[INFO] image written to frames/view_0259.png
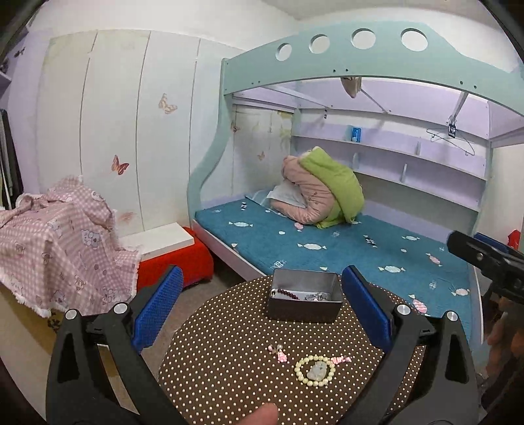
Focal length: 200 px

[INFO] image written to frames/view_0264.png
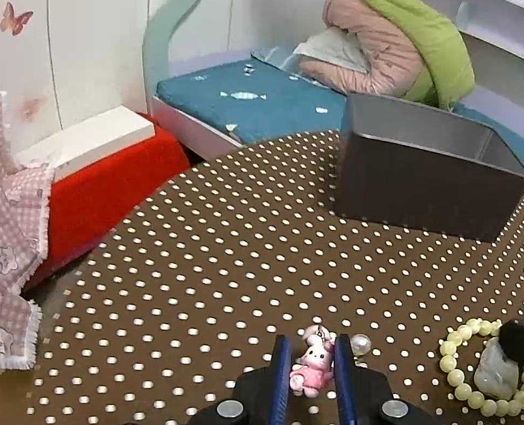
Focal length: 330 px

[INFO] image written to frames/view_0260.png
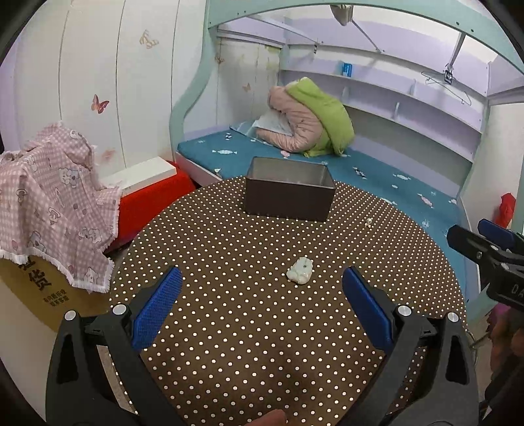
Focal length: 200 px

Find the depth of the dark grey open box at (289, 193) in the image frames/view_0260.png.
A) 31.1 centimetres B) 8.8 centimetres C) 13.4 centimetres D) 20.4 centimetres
A
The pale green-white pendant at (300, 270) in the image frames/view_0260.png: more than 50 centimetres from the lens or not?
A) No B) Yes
A
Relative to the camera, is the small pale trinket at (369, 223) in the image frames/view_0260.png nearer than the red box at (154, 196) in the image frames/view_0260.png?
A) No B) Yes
B
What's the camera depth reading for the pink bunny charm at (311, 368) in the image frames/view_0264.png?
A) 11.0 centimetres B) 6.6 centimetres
A
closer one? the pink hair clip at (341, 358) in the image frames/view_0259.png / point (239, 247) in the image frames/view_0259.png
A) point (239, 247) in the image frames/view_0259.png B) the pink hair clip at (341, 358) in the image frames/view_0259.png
B
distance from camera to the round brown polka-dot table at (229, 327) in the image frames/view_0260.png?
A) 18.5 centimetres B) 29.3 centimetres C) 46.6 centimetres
A
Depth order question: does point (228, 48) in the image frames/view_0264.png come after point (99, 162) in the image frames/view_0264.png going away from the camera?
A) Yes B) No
A
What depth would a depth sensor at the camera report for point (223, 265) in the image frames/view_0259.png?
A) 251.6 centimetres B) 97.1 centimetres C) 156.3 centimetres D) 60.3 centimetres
C
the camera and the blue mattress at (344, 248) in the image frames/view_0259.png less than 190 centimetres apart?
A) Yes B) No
A
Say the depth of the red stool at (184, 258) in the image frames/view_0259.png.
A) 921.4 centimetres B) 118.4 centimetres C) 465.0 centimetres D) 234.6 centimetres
B
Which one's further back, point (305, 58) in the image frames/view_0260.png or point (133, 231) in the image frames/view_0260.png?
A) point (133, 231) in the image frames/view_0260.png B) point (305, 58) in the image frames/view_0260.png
B
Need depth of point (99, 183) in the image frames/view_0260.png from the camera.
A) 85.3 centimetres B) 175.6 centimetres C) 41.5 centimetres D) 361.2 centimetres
A
